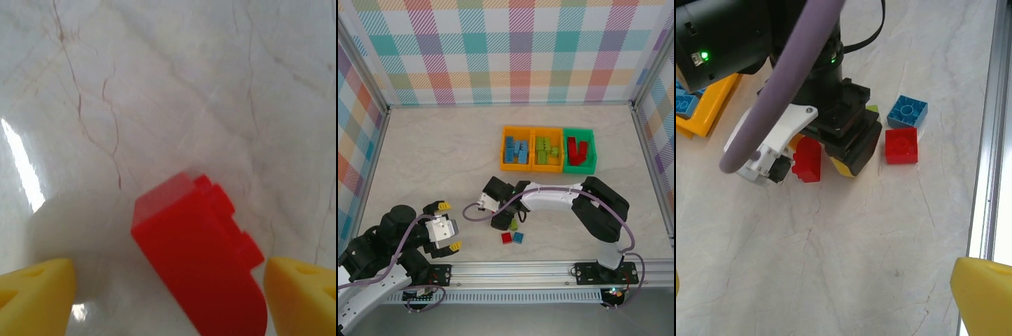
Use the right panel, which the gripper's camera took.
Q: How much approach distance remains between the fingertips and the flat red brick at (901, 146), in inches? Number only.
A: 7.6
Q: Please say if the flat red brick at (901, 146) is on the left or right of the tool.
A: right
